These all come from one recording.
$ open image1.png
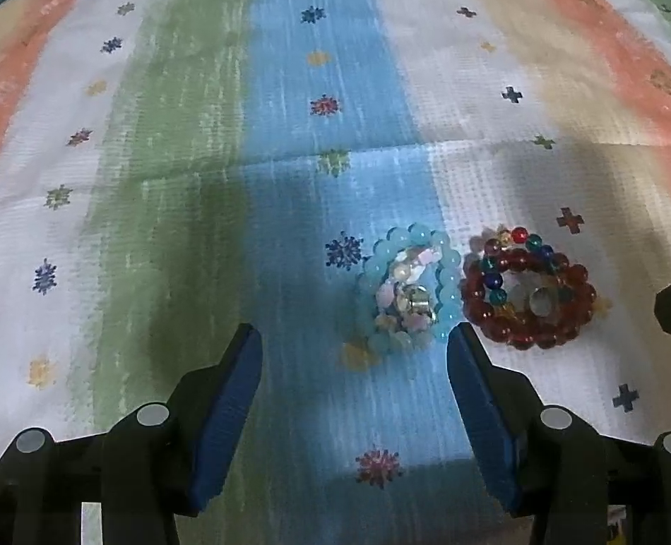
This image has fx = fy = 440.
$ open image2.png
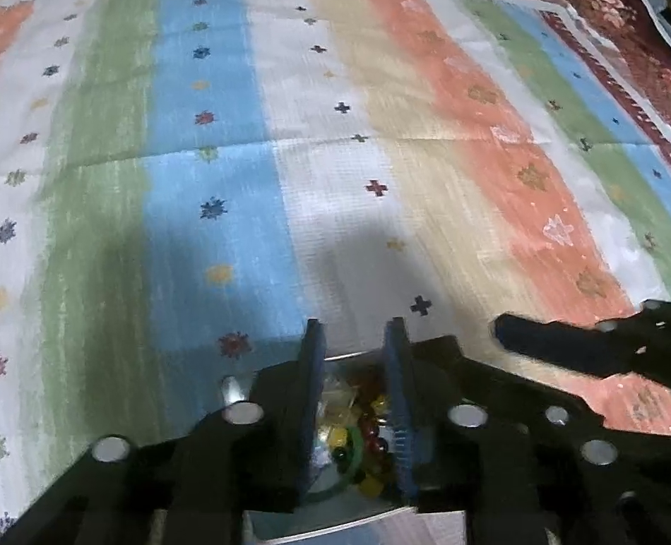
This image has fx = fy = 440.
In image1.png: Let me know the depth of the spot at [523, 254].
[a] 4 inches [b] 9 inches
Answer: b
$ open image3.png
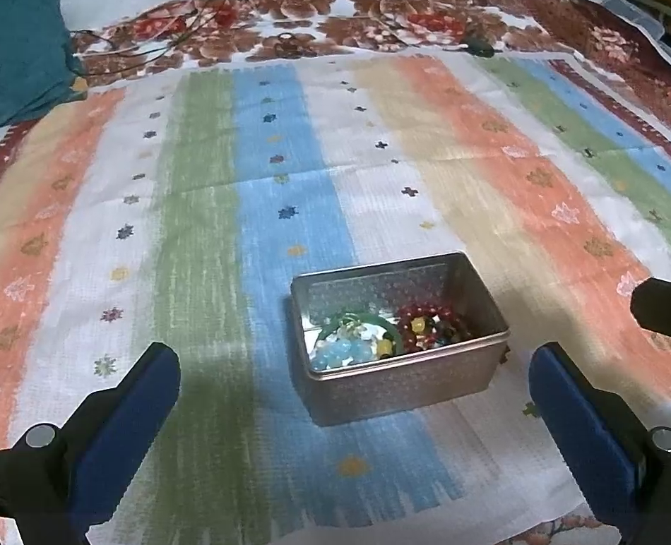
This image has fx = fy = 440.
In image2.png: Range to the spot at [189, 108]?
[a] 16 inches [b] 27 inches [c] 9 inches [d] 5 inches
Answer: a
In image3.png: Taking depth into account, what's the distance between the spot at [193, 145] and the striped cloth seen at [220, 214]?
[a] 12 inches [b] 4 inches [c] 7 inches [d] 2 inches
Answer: c
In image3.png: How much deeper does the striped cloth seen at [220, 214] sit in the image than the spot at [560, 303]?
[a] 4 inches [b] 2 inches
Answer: a
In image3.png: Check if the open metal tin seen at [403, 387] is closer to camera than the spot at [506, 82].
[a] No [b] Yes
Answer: b
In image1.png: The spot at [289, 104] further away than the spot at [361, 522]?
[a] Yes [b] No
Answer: a
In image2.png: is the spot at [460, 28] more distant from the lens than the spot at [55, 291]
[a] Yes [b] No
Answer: a
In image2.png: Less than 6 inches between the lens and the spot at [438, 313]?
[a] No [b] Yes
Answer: a
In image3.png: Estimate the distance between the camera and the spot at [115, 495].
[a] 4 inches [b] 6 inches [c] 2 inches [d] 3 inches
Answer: d
